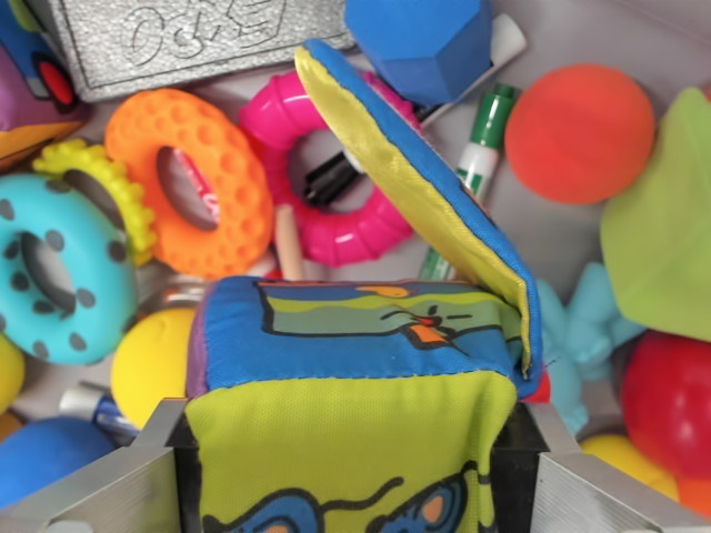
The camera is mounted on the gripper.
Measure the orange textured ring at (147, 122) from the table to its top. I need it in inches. In this pose, the height of the orange textured ring at (147, 122) is 2.0 inches.
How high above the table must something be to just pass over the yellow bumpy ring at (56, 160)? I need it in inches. The top of the yellow bumpy ring at (56, 160) is 1.2 inches above the table.
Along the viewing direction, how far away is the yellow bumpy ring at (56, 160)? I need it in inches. Along the camera's viewing axis, the yellow bumpy ring at (56, 160) is 10.3 inches out.
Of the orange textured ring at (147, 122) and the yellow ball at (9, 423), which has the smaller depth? In the comparison between the orange textured ring at (147, 122) and the yellow ball at (9, 423), the closer to the camera is the orange textured ring.
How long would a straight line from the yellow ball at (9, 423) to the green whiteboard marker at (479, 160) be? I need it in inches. The straight-line distance between the yellow ball at (9, 423) and the green whiteboard marker at (479, 160) is 11.8 inches.
